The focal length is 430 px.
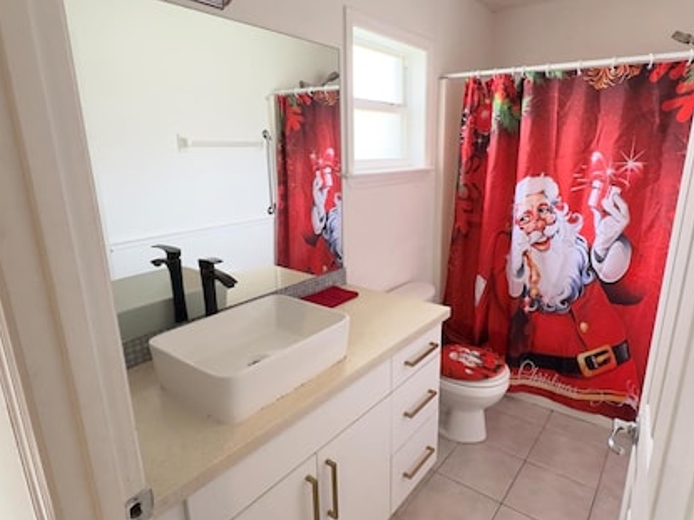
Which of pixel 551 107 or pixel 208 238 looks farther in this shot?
pixel 551 107

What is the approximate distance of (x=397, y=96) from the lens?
2294 millimetres

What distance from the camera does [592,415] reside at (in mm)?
2255

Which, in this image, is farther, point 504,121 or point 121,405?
point 504,121

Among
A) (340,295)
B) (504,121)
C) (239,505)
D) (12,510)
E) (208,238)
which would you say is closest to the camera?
(12,510)

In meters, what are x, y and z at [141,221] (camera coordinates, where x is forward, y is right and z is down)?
(1.34, -0.61, -0.12)

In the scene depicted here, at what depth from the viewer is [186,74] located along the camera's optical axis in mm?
1364

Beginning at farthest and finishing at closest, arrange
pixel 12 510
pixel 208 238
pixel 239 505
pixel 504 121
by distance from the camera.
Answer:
pixel 504 121 > pixel 208 238 > pixel 239 505 > pixel 12 510

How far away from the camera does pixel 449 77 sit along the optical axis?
231 centimetres

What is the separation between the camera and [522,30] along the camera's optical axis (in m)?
2.58

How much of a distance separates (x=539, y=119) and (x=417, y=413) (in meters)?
1.61

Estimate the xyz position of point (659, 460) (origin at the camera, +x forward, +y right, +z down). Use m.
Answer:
(0.60, 0.47, 0.30)

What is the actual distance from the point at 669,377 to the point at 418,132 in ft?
6.23

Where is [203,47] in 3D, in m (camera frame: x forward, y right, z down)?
(1.37, -0.44, -0.66)

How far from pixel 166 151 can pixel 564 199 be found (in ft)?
6.12

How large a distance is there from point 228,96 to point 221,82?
5 cm

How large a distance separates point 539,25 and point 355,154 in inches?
60.0

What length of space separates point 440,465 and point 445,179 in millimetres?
1610

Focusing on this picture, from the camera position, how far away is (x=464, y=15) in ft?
7.82

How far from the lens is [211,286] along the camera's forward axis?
148 cm

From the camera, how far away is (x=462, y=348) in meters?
2.24

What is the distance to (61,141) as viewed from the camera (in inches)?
18.7

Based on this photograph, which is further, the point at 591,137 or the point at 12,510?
the point at 591,137
